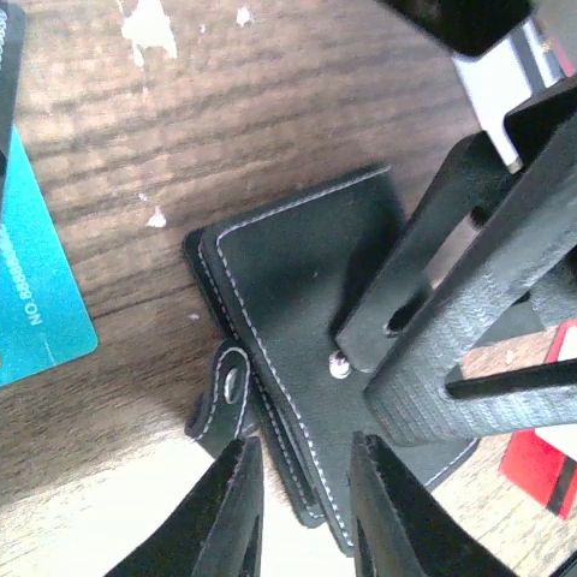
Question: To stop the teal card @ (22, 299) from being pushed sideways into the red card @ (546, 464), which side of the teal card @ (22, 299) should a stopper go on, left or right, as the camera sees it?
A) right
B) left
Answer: A) right

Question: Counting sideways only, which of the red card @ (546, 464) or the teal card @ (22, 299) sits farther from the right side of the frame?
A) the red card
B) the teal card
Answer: B) the teal card

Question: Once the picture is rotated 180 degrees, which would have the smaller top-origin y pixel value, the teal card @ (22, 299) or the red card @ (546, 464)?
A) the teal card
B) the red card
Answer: B) the red card

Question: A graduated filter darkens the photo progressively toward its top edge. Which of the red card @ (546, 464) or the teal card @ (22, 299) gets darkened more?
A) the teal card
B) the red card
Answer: A) the teal card

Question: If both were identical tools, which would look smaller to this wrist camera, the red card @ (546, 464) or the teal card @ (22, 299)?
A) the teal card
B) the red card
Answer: B) the red card

